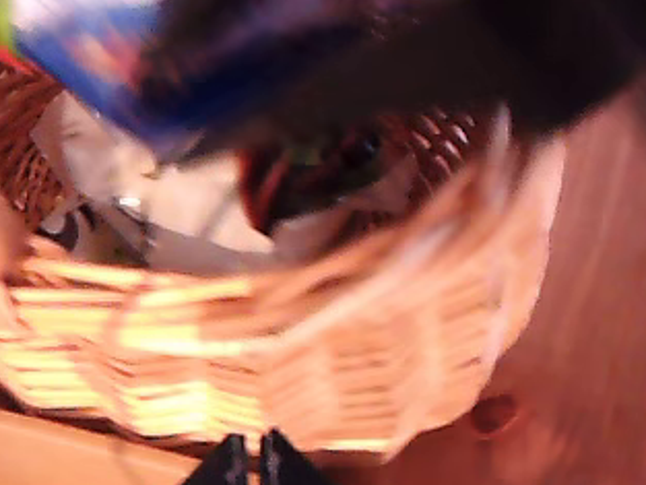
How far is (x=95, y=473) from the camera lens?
0.251 metres

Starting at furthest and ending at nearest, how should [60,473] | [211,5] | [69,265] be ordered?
[60,473] > [69,265] > [211,5]

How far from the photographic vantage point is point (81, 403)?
232mm

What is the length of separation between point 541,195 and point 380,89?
2.25 inches

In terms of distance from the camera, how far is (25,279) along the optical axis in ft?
0.651

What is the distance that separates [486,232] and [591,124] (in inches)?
7.47

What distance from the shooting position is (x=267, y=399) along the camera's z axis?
21.7 cm

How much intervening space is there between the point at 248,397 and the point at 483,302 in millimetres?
58

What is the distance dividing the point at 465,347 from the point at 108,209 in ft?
0.333

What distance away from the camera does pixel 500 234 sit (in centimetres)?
20.4

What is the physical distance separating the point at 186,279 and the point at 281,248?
0.040m

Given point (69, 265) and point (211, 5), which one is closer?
point (211, 5)

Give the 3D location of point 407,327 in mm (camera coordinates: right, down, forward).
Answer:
(19, 19, 210)

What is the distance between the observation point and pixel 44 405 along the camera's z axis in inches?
9.42

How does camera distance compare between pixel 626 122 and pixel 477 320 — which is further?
pixel 626 122

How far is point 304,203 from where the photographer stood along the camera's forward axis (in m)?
0.236

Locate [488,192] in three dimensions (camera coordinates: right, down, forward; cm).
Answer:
(3.5, -1.1, 20.6)

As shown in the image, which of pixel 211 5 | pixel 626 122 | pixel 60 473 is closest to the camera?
pixel 211 5

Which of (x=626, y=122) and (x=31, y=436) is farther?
(x=626, y=122)

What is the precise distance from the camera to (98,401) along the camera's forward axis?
0.228 metres

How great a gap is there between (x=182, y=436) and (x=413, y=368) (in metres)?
0.060

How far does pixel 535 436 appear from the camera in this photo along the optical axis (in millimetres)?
307

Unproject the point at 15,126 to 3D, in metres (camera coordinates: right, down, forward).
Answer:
(-0.115, -0.044, 0.341)
